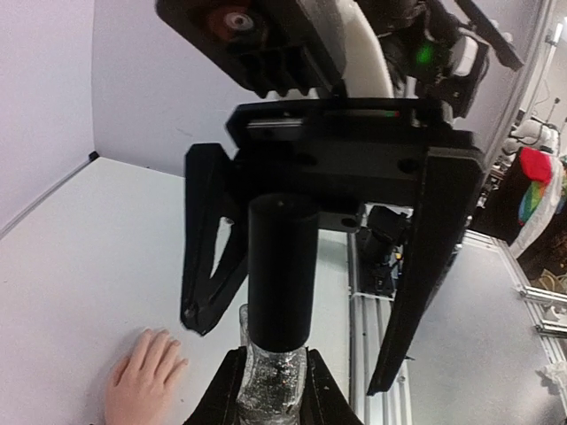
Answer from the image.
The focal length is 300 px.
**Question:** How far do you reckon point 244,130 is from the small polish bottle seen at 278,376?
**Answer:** 11 centimeters.

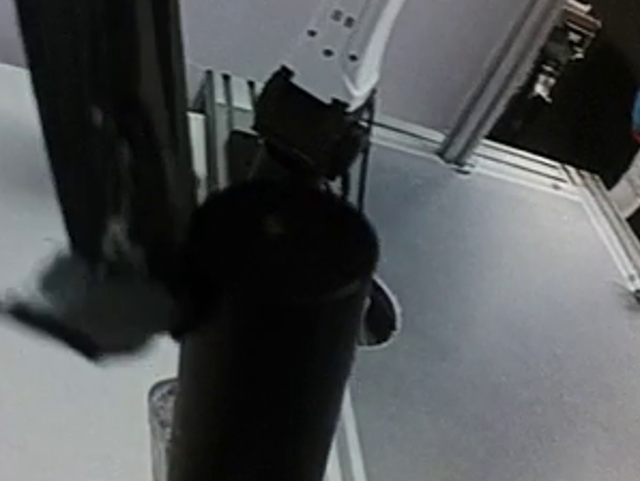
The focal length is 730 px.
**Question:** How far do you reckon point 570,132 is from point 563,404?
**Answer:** 111 centimeters.

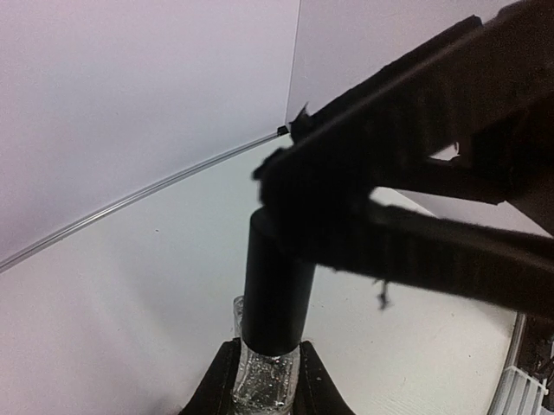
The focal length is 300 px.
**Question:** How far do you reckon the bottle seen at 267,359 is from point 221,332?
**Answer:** 33 centimeters.

